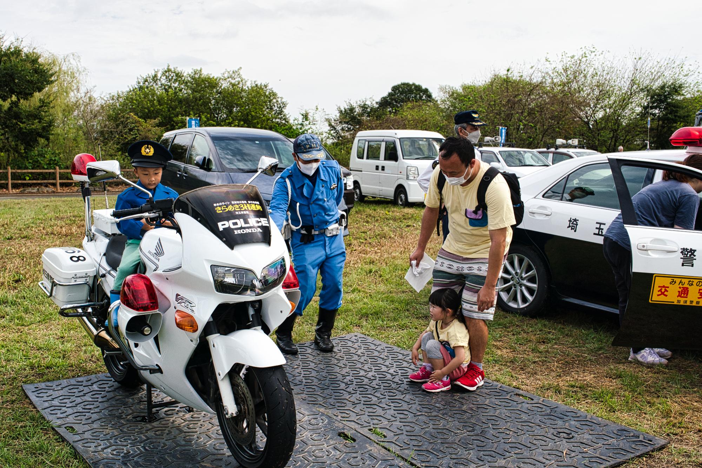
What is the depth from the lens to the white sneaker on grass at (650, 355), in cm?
469.5
